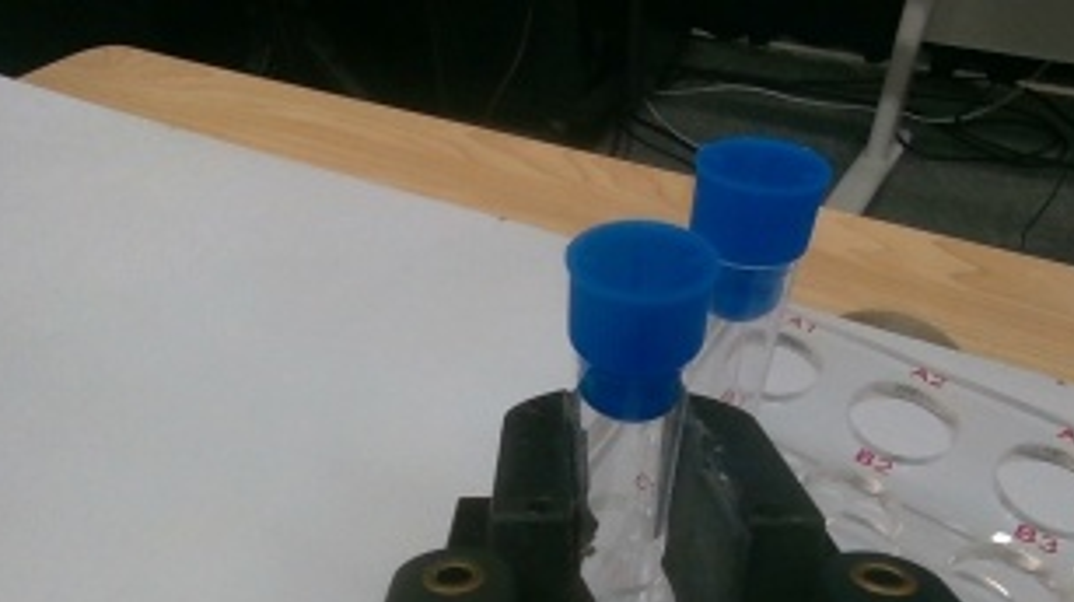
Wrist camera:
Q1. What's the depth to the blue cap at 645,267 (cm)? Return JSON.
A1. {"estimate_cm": 6.7}

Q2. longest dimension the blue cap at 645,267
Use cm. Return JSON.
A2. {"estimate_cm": 1.8}

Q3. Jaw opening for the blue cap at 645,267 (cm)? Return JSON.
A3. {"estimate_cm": 1.2}

